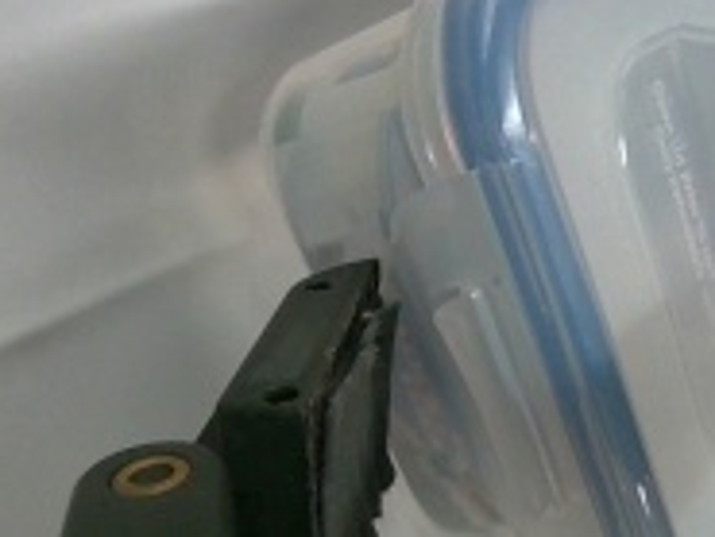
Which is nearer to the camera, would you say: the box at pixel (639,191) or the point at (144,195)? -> The box at pixel (639,191).
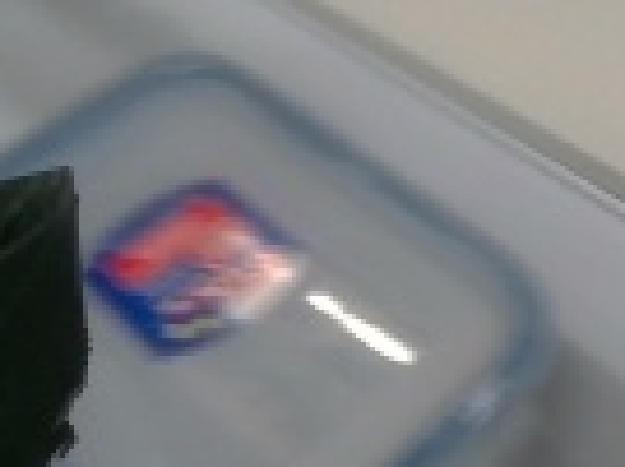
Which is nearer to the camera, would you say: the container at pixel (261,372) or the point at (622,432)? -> The container at pixel (261,372).
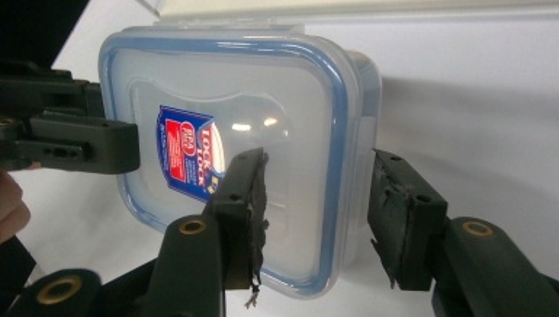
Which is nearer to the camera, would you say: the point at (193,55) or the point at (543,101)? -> The point at (193,55).
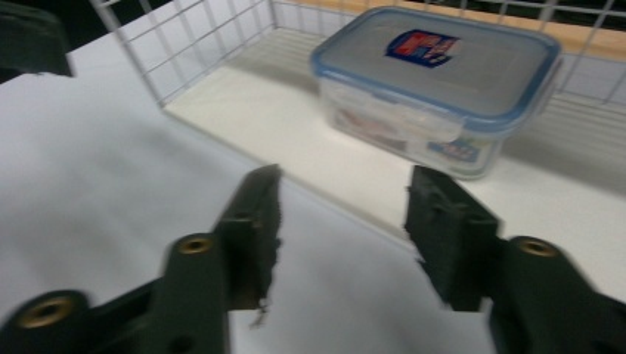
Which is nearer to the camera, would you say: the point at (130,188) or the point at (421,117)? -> The point at (421,117).
